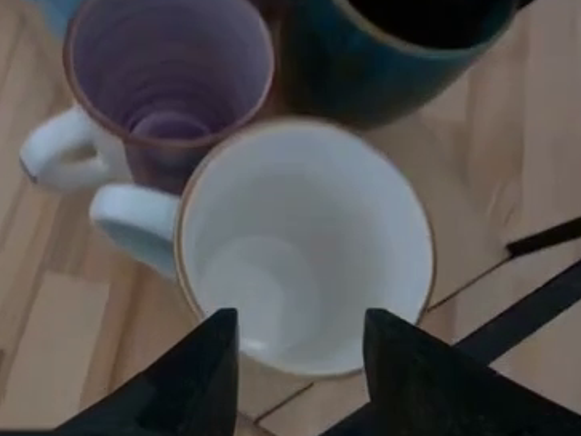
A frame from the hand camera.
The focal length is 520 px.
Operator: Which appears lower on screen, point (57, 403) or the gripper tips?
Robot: point (57, 403)
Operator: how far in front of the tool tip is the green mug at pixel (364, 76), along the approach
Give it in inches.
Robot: 6.3 inches
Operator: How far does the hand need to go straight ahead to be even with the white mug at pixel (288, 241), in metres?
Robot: 0.177 metres
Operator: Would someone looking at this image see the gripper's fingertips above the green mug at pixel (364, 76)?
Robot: no
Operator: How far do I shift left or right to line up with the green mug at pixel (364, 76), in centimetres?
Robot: right by 3.7 centimetres
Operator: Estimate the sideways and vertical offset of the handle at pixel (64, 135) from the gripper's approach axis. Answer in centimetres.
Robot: left by 9.2 centimetres, up by 2.6 centimetres
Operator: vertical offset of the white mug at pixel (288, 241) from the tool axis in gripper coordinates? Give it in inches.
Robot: down by 1.6 inches
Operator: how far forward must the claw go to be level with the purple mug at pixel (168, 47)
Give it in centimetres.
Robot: 17.8 centimetres
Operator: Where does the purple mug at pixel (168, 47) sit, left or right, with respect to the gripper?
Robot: left
